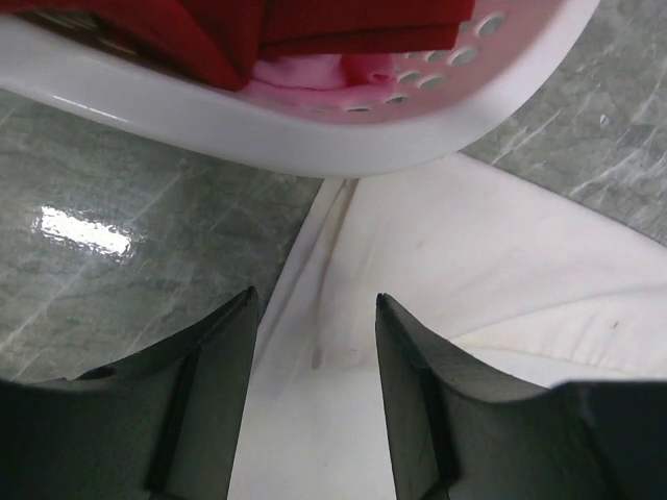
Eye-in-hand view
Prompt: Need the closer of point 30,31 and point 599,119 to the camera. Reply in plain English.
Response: Looking at point 30,31 and point 599,119, the camera sits closer to point 30,31.

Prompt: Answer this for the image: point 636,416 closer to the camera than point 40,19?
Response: yep

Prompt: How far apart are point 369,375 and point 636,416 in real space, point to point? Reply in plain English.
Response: The distance from point 369,375 to point 636,416 is 20.0 cm.

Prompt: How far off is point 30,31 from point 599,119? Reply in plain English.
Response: The segment joining point 599,119 and point 30,31 has a length of 25.5 cm.

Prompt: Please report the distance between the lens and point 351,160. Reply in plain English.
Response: The distance from the camera to point 351,160 is 9.1 cm.

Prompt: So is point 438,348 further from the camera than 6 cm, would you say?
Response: yep

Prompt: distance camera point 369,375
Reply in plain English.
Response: The camera sees point 369,375 at a depth of 22.4 cm.

